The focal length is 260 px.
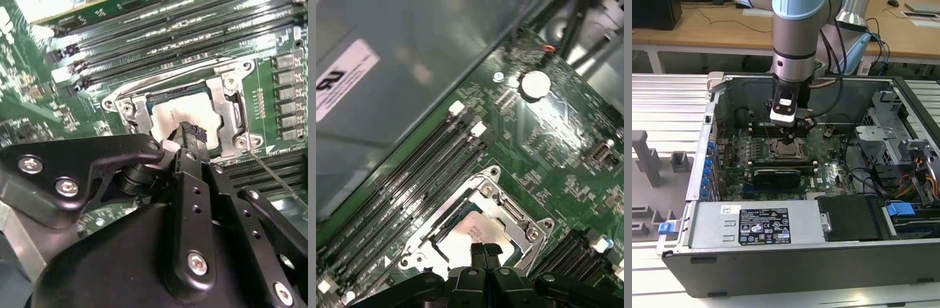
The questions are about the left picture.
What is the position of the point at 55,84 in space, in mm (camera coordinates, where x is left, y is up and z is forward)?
(65, 46, 173)

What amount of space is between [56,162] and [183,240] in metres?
0.042

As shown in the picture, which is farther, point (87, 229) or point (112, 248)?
point (87, 229)

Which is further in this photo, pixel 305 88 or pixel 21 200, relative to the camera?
pixel 305 88

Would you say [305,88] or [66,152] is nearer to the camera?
[66,152]

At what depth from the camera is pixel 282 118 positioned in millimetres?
167

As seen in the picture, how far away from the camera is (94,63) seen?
161 mm

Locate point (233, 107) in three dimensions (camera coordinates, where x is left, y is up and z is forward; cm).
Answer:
(-5.1, 3.1, 16.2)

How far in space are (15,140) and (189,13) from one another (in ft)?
0.502

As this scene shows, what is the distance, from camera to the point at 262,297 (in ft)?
0.204

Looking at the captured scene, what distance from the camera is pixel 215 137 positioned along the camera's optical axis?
176 mm

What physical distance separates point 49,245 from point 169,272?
31 mm

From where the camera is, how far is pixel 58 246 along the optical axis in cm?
6.6

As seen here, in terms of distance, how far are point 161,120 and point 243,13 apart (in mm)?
80

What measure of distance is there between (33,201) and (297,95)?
167mm

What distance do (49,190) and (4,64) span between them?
140 mm

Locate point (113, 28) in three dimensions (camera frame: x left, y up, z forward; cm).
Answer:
(2.4, 7.3, 14.9)

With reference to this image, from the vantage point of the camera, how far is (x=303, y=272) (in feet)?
0.282

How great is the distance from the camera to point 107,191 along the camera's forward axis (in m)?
0.104

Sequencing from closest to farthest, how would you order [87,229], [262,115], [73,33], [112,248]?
[112,248] < [73,33] < [262,115] < [87,229]

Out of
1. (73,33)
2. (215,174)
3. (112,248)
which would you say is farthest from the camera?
(73,33)

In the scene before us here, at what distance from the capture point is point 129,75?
0.539 ft

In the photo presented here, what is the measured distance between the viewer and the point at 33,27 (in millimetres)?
155
